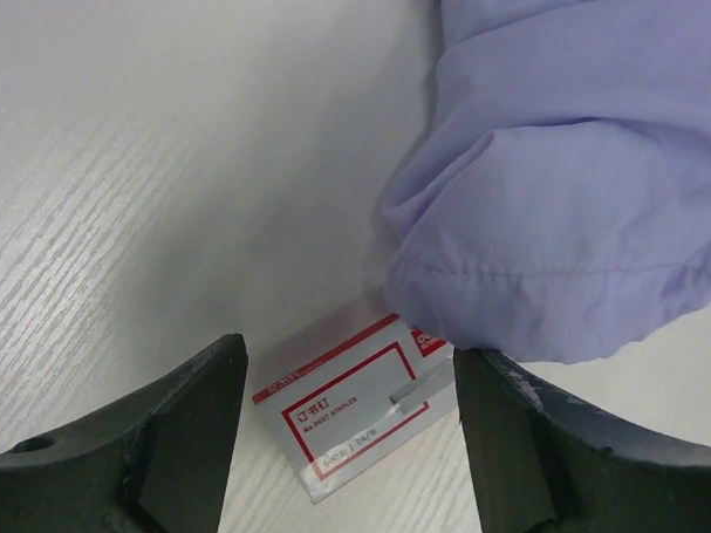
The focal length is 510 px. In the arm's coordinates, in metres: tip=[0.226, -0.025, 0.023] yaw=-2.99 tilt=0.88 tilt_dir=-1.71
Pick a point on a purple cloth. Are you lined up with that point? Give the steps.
Purple cloth: at (628, 158)
Where the gripper would land if it went straight down: (333, 337)
Error right in the picture ≈ 0.055 m
Error up in the picture ≈ 0.048 m
Picture right, in the arm's axes = (cos(yaw), sin(yaw)) = (cos(-2.99), sin(-2.99)) = (-0.989, -0.151)
Picture up, in the arm's axes = (-sin(yaw), cos(yaw)) = (0.151, -0.989)
Move = error right * picture right + error up * picture up = 0.055 * (-0.989, -0.151) + 0.048 * (0.151, -0.989) = (-0.047, -0.056) m
New position = tip + move = (0.226, -0.025) + (-0.047, -0.056) = (0.179, -0.081) m
Length of the move = sqrt((-0.047)^2 + (-0.056)^2) = 0.073 m
Lined up (within 0.02 m)? 0.073 >= 0.02, so no
